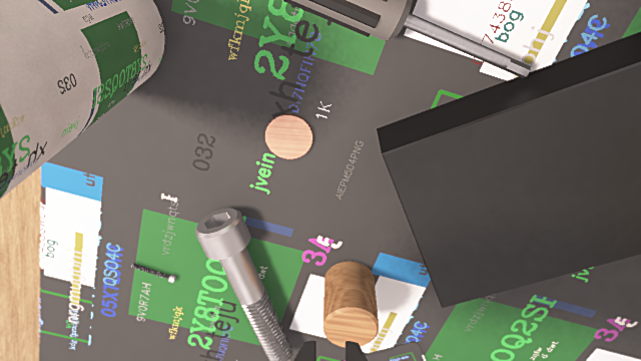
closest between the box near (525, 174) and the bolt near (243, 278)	box
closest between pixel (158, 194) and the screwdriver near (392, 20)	screwdriver near (392, 20)
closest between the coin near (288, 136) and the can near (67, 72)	can
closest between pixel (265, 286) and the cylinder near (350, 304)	cylinder near (350, 304)
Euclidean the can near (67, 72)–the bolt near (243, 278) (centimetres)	14.4
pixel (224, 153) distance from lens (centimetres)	22.8
